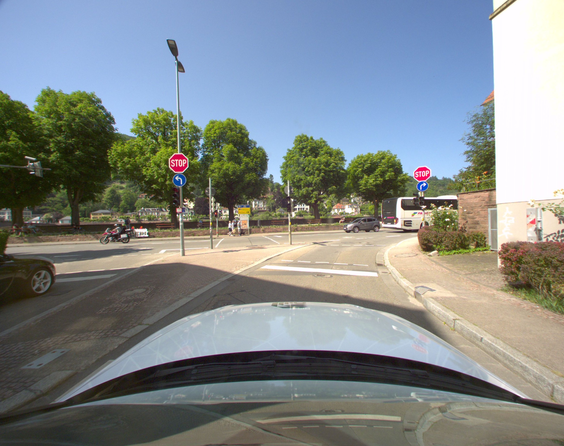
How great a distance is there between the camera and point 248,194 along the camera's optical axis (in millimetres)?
28950

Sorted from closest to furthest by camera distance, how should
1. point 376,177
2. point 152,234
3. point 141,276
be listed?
point 141,276 < point 152,234 < point 376,177

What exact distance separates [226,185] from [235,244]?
17342 millimetres

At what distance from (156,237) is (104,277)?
62.4 feet

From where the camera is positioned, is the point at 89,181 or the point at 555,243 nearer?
the point at 555,243

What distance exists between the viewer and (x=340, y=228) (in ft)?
95.7

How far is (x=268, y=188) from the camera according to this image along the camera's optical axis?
30.1 m

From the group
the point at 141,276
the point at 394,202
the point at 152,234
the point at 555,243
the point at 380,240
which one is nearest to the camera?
the point at 555,243

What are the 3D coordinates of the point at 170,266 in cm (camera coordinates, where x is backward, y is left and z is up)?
(-760, 417, -159)

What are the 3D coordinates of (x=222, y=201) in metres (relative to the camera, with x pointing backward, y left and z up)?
(-29.04, 8.70, 2.79)

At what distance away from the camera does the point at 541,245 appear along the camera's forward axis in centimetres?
418

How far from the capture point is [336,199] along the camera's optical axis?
115 ft

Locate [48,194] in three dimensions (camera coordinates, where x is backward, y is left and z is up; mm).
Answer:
(-28100, 31625, 3534)

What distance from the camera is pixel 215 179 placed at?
26.0 metres

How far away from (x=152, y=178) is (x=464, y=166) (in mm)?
28266

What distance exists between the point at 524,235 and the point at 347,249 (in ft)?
22.9

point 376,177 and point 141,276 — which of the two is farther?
point 376,177

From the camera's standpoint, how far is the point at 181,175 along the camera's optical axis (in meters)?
9.74

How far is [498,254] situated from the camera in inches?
164

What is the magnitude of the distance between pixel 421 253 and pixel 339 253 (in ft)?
10.9

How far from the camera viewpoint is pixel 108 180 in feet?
94.1

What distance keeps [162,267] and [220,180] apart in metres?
20.2

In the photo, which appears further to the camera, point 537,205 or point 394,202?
point 394,202
